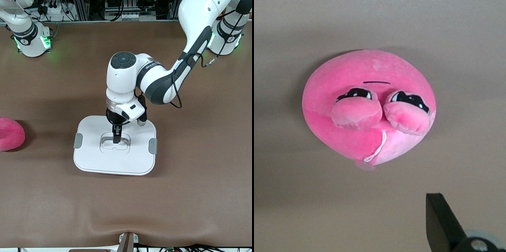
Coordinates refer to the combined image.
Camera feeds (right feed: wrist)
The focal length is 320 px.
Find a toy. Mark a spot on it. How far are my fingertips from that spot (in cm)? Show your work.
Where the fingertips would meet: at (332, 199), depth ≈ 16.4 cm
Toy: at (367, 104), depth ≈ 33.0 cm
Ahead = object depth − fingertip depth = 33.0 − 16.4 = 16.6 cm
Right of the fingertips ≈ 2.6 cm
Down from the fingertips ≈ -3.9 cm
Straight-line distance = √(ahead² + right² + down²) = √(16.6² + 2.6² + (-3.9)²) = 17.2 cm
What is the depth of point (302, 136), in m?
0.537
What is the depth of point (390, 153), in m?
0.404
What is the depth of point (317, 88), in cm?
41.4
